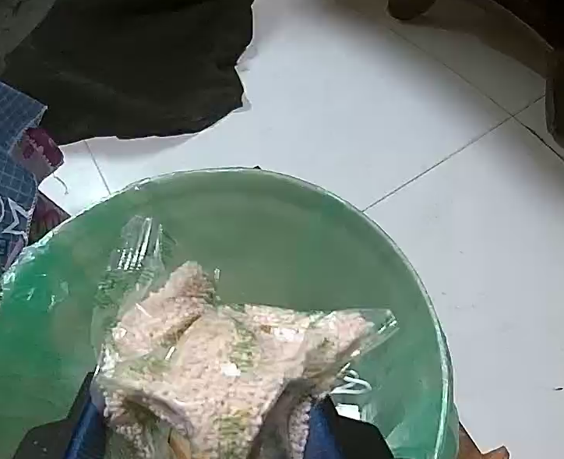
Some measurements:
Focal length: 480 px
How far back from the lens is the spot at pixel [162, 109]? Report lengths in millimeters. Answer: 978mm
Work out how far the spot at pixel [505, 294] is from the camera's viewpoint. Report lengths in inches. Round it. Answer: 27in
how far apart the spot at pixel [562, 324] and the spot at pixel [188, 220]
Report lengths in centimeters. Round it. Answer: 63cm
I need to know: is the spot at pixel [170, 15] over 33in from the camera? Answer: yes
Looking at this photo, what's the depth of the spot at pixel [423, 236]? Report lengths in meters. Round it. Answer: 0.76m
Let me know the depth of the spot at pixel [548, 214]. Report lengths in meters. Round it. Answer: 0.75m
